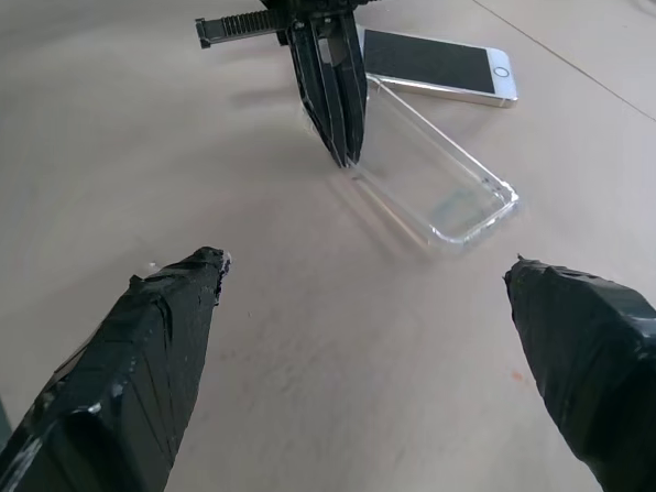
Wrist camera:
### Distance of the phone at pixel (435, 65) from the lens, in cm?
Maybe 28.6 cm.

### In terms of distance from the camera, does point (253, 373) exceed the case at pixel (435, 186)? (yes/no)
No.

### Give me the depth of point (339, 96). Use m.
It's roughly 0.217 m from the lens.

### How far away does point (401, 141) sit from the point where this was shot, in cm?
Its depth is about 24.8 cm.

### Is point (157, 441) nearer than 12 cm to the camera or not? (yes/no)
Yes.

